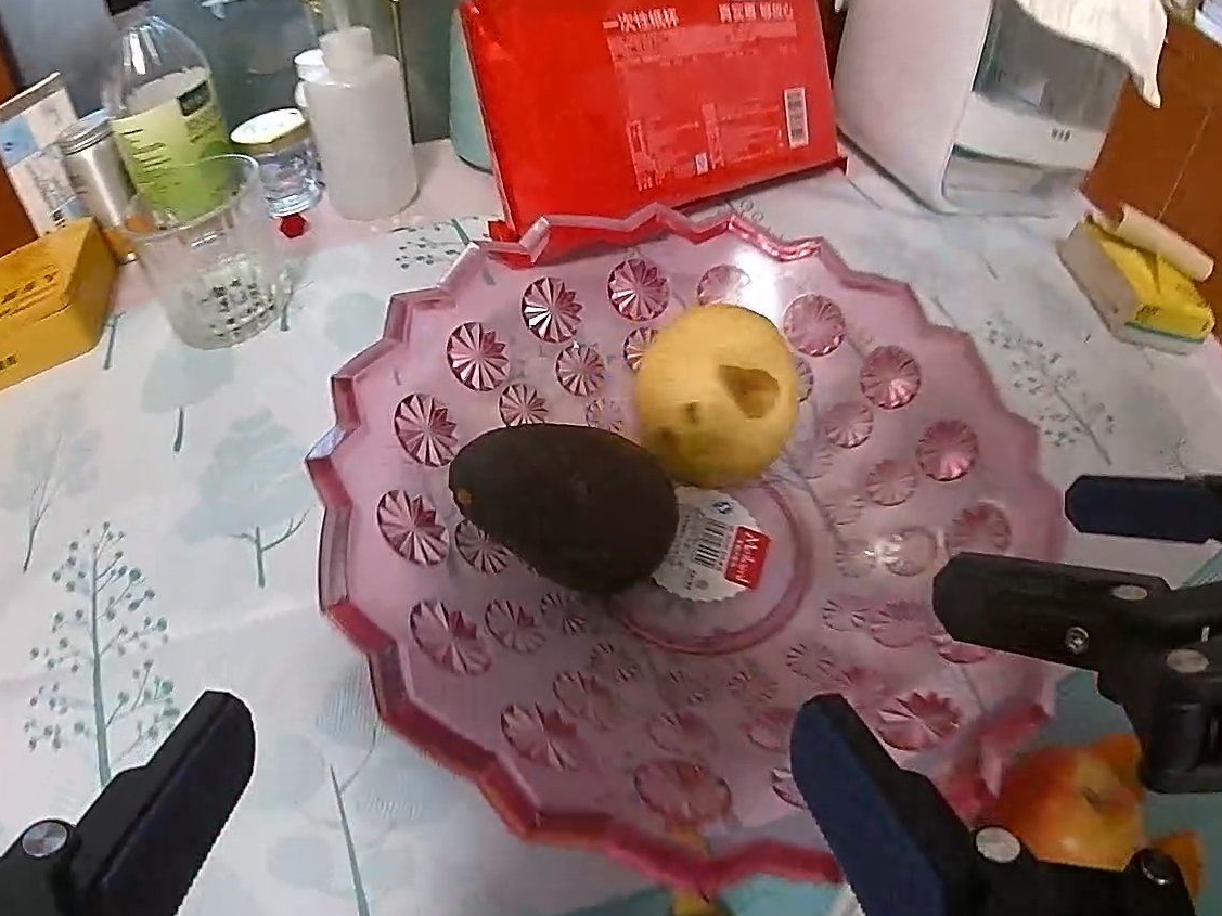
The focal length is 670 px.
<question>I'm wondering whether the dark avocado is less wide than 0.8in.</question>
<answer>Nope.</answer>
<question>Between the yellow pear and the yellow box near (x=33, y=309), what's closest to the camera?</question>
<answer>The yellow pear.</answer>
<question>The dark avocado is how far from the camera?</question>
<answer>About 8.4in.</answer>
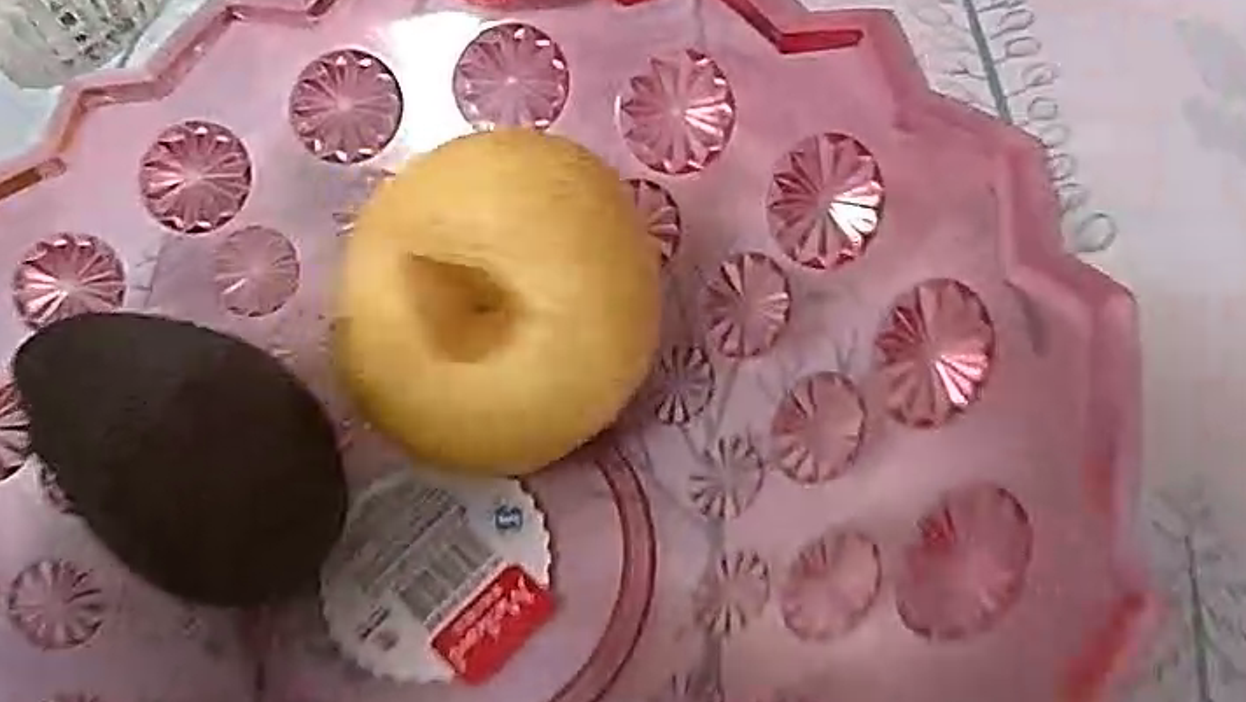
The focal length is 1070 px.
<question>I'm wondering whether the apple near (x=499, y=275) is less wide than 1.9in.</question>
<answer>Nope.</answer>
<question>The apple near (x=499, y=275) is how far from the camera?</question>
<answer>About 7.8in.</answer>
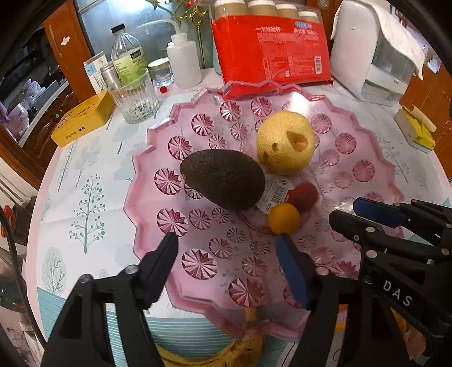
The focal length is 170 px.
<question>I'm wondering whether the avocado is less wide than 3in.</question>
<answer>Yep.</answer>
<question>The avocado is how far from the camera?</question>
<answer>About 5.8in.</answer>
